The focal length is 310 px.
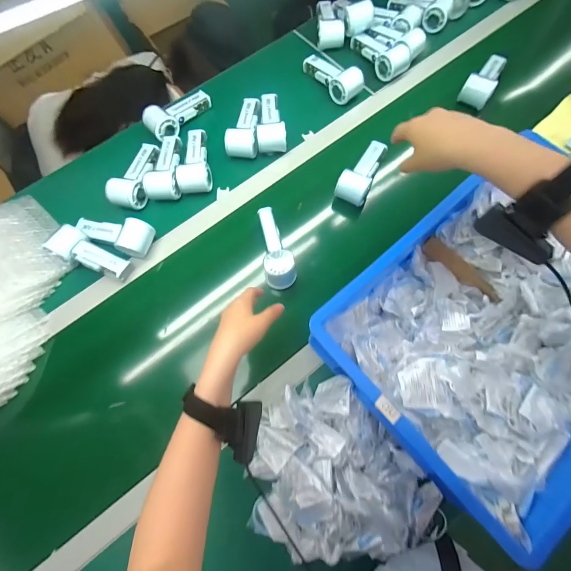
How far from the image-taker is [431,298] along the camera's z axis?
1.733ft

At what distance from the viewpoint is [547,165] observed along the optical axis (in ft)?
0.810

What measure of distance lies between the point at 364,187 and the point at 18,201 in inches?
28.01

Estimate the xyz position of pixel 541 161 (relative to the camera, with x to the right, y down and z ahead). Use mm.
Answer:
(204, -99, 248)

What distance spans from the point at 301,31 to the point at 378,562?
1.125 meters

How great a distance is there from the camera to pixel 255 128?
64.4cm

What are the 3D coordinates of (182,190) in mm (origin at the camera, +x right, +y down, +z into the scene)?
(-206, -190, 627)

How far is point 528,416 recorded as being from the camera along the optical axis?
0.392 m

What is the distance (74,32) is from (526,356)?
1.428 metres

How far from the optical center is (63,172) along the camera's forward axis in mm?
689

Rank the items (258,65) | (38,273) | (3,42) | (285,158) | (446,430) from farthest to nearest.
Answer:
1. (3,42)
2. (258,65)
3. (285,158)
4. (38,273)
5. (446,430)

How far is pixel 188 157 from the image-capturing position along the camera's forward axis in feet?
2.118

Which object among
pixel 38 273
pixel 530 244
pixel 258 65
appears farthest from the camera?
pixel 258 65

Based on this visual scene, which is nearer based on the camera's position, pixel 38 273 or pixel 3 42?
pixel 38 273

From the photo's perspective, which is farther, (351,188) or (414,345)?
(351,188)

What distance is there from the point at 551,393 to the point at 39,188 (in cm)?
99.4

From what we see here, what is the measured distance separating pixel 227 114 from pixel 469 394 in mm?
740

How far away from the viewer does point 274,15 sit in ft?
3.489

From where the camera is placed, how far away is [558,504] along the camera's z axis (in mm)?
344

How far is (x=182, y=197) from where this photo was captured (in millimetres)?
661

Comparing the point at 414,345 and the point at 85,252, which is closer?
the point at 414,345

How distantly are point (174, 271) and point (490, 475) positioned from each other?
638mm

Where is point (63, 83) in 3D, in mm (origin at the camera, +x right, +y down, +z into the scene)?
(-757, -689, 1062)
